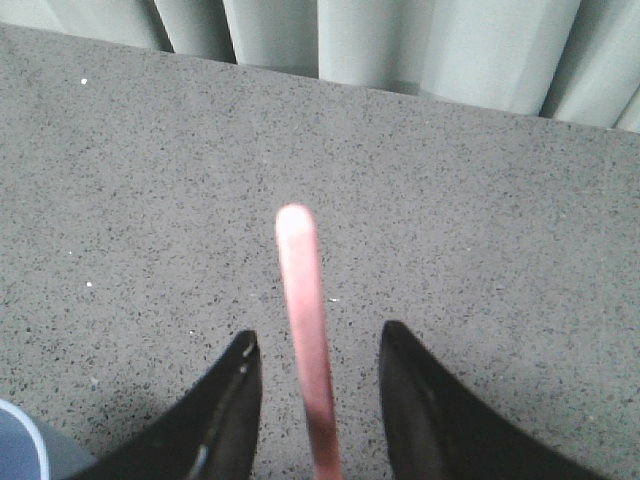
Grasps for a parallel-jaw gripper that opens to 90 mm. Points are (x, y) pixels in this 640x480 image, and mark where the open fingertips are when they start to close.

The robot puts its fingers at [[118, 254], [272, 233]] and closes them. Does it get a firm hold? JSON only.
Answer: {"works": false, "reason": "misses"}

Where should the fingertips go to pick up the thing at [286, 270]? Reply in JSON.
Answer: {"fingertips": [[242, 327], [374, 316]]}

